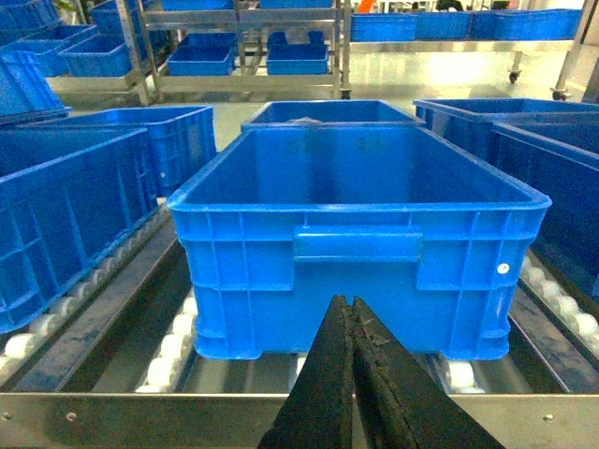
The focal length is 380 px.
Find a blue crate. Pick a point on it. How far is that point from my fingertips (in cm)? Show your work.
Where the fingertips would meet: at (339, 317), depth ≈ 10.1 cm
Blue crate: at (386, 215), depth ≈ 29.9 cm
Forward = object depth − fingertip depth = 29.9 − 10.1 = 19.8 cm
Right of the fingertips ≈ 5.5 cm
Down from the fingertips ≈ -3.6 cm
Distance = √(forward² + right² + down²) = √(19.8² + 5.5² + (-3.6)²) = 20.9 cm
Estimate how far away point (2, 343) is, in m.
0.42
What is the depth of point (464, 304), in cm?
33.9
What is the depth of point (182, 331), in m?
0.42
